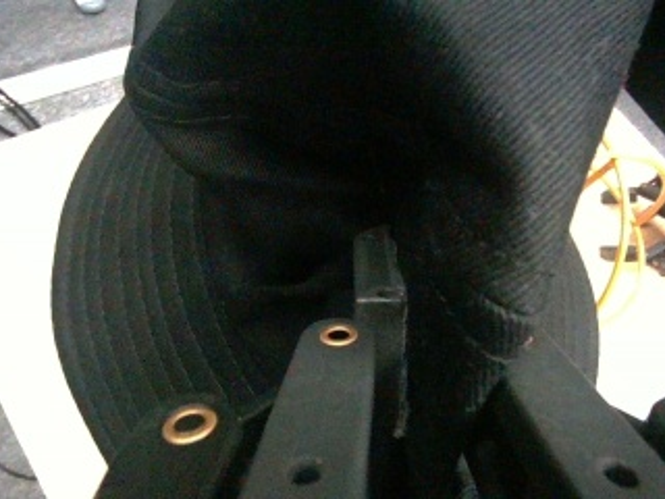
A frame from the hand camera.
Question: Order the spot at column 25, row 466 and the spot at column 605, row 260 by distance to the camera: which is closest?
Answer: The spot at column 605, row 260

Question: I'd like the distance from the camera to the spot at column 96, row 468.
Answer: Approx. 15 inches

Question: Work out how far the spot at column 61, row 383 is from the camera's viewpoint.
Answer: Approx. 16 inches

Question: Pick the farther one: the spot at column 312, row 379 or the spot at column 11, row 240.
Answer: The spot at column 11, row 240

